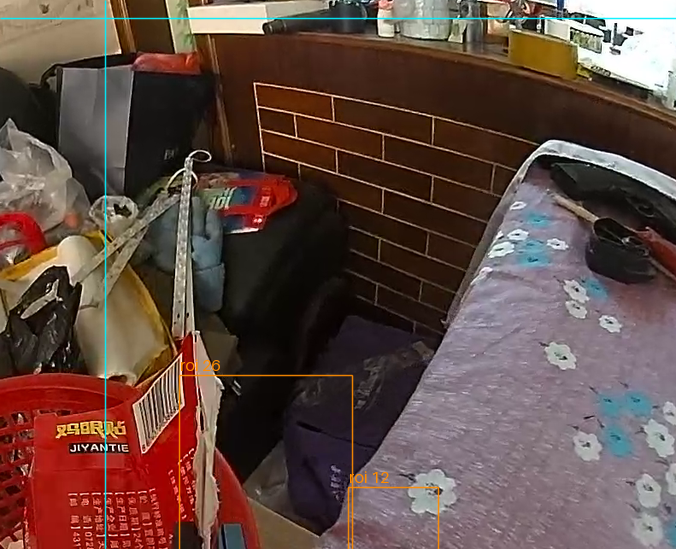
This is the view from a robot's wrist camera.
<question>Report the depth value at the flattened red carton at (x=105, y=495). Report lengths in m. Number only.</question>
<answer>0.121</answer>
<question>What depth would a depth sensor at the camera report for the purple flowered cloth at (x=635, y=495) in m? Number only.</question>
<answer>0.228</answer>
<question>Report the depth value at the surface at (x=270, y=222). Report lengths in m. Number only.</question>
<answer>0.882</answer>
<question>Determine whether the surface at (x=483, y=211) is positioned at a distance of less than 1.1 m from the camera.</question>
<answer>yes</answer>
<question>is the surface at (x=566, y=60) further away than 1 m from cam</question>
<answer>no</answer>
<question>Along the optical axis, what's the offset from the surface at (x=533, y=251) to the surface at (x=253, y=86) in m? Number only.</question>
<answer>0.612</answer>
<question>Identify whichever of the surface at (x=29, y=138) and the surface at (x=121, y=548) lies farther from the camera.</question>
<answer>surface at (x=29, y=138)</answer>
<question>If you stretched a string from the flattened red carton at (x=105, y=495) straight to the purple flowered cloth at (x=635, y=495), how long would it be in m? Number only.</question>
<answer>0.254</answer>
